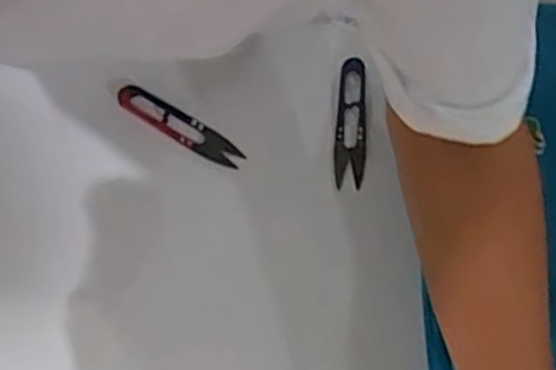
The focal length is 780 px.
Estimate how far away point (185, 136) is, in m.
0.646
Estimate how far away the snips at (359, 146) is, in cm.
66.3
